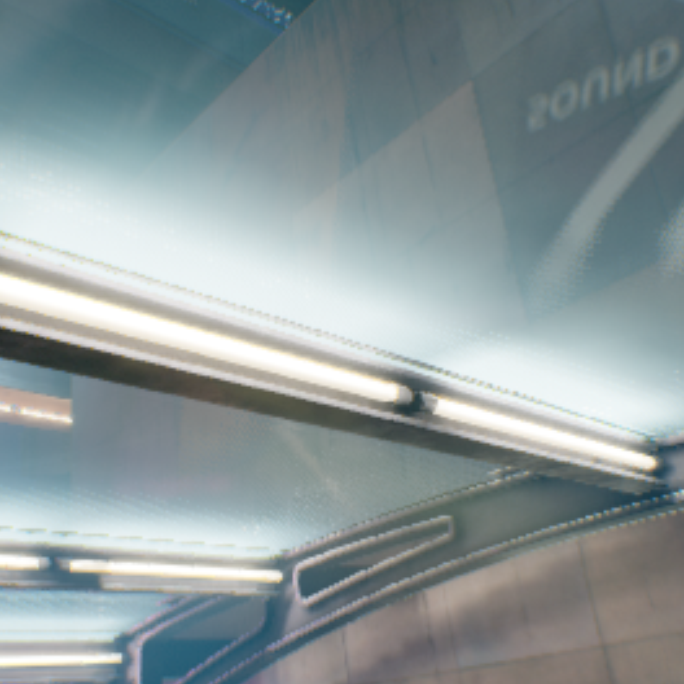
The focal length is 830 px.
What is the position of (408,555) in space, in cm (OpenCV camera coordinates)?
(51, 171, 648)

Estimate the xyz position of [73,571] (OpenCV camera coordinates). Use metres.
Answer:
(-2.05, 1.76, 6.07)

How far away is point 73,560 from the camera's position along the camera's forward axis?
19.7 feet

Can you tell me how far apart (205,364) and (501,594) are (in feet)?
18.3

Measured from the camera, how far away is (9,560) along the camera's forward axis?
5658mm

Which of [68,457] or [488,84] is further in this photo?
[68,457]

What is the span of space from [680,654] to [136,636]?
5.74m

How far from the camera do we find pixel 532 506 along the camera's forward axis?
232 inches

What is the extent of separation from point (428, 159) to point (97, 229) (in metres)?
8.20

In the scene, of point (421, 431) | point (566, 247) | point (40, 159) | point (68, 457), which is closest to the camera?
point (421, 431)

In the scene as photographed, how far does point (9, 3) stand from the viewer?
1170cm

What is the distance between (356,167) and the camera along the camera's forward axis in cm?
1055

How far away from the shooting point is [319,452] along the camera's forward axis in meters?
9.84

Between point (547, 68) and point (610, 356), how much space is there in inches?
124

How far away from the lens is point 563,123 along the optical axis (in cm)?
842

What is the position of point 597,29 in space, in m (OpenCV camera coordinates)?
(2.42, -2.95, 8.41)

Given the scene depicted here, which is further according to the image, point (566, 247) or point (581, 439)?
point (566, 247)

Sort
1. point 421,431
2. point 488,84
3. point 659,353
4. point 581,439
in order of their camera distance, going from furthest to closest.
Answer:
point 488,84, point 659,353, point 581,439, point 421,431

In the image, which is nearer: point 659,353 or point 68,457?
point 659,353

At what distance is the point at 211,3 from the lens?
15.1 metres

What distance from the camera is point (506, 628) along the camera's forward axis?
7.50 m

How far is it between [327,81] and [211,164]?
2.63 metres

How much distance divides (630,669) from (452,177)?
5304 millimetres
